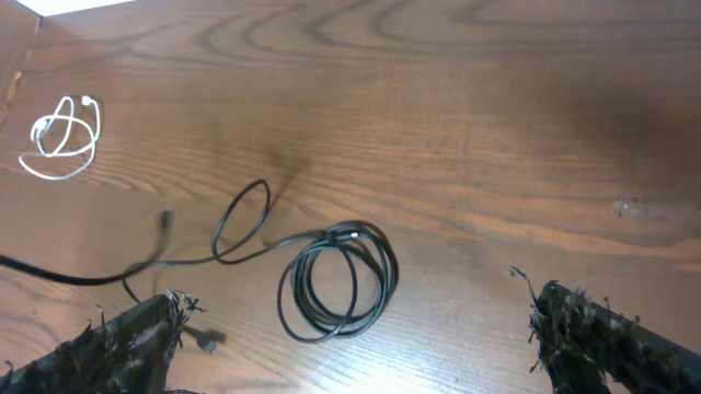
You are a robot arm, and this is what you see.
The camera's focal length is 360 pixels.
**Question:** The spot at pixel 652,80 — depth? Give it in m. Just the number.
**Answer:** 0.309

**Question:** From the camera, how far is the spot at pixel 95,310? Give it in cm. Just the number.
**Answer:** 51.2

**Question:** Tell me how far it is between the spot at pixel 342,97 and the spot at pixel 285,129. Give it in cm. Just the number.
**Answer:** 8.3

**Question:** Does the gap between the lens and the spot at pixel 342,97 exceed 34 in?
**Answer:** no

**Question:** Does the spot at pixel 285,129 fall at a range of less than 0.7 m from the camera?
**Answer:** yes

